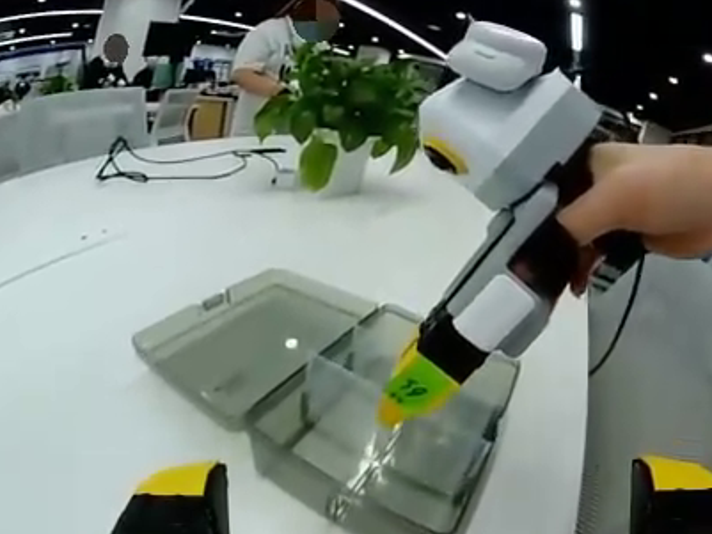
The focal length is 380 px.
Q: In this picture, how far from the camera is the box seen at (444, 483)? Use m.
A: Close to 0.198 m.
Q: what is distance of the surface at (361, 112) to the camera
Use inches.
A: Depth: 25.4 in.
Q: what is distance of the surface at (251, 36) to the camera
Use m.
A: Approximately 1.377 m.
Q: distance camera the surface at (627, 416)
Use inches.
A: Approximately 9.6 in.
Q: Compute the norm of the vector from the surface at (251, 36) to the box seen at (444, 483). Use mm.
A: About 1730 mm apart.
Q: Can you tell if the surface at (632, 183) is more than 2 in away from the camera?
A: yes
